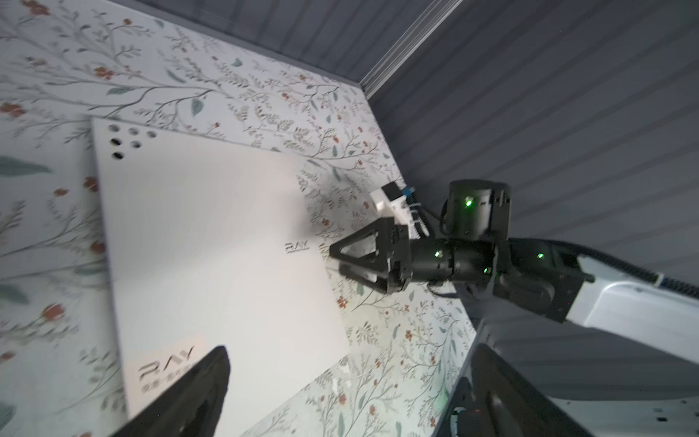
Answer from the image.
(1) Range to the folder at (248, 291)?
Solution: Roughly 291 millimeters.
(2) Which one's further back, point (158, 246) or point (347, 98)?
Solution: Point (347, 98) is deeper.
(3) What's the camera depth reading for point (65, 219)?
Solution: About 213 millimeters from the camera.
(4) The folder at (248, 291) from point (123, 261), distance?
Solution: Looks like 118 millimeters.
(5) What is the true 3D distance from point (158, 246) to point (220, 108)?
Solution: My estimate is 212 millimeters.
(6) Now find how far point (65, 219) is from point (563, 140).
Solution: 776 millimeters
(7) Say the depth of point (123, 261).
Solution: 226 millimeters or so.
